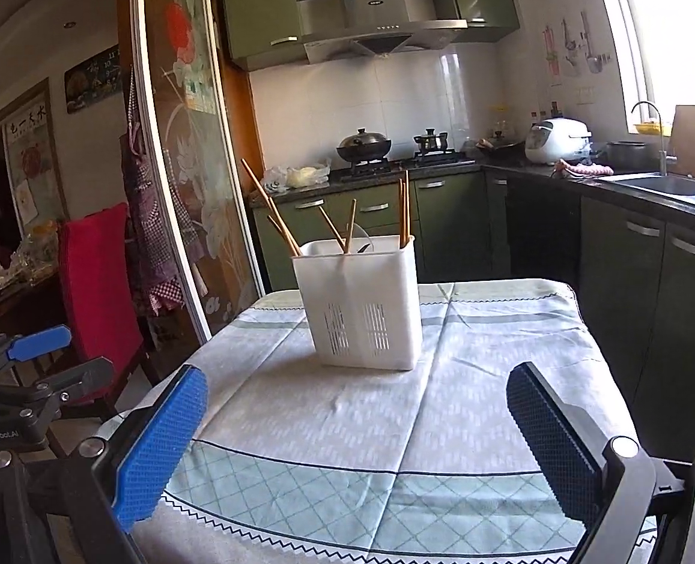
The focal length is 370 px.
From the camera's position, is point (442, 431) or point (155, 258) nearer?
point (442, 431)

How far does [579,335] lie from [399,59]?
7.561 ft

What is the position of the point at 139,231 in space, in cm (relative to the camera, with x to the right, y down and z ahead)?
(-80.0, -18.8, 125.5)

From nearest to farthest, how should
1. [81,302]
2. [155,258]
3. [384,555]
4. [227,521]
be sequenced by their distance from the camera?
1. [384,555]
2. [227,521]
3. [81,302]
4. [155,258]

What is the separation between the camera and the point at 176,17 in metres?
1.074

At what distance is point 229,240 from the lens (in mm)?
1584

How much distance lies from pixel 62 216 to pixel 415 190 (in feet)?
9.283

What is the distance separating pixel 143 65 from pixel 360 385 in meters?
1.069

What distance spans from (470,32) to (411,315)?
221.6 centimetres

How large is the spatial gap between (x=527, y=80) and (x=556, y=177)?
1255mm

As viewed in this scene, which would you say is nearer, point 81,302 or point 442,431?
point 442,431

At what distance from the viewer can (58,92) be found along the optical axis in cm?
203.6

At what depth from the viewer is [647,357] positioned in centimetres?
77.6

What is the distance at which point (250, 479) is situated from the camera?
12.52 inches

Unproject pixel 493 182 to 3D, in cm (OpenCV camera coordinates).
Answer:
(75.4, -51.0, 176.2)

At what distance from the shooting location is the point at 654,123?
1.035m

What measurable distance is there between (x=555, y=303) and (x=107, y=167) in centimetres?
298.2

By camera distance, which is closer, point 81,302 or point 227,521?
point 227,521

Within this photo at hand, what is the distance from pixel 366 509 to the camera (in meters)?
0.269

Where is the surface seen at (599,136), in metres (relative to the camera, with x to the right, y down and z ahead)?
(1.264, -0.718, 1.432)

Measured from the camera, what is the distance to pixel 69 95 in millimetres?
2048

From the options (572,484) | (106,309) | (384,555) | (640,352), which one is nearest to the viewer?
(572,484)

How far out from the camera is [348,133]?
2285mm
